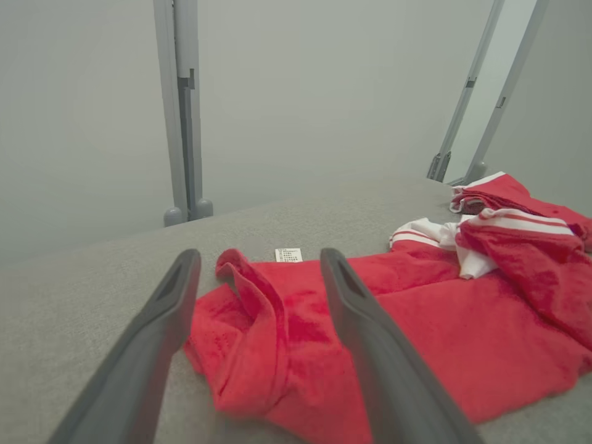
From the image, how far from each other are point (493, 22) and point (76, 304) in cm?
128.3

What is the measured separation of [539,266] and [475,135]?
3.374ft

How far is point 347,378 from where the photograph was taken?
155 mm

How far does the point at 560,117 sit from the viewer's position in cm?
89.7

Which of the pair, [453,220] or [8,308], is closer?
[8,308]

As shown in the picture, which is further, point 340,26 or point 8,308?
point 340,26

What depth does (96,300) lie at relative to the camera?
22.3cm

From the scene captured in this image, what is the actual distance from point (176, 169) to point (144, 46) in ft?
0.73

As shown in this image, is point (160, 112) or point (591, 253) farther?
point (160, 112)

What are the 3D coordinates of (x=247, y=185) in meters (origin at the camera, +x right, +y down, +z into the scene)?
(-0.118, -0.086, 0.732)

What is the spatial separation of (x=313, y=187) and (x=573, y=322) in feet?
2.20

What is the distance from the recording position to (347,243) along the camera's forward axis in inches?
12.93

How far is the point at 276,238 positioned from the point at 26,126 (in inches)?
16.22

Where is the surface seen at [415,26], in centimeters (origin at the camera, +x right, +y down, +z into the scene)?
(30.3, -49.9, 78.9)

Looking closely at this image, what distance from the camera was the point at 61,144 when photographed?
43.8cm

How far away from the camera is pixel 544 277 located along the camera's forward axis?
0.24m

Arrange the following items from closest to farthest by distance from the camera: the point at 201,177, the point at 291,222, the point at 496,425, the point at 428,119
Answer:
the point at 496,425
the point at 291,222
the point at 201,177
the point at 428,119

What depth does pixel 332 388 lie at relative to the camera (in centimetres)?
14.8

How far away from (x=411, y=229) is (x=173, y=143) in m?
0.45

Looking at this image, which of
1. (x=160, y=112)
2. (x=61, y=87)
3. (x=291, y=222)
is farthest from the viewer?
(x=160, y=112)

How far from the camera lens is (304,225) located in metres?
0.36

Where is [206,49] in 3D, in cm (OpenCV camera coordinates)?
(-15.8, -30.8, 52.3)

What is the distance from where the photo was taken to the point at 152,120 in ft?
1.68
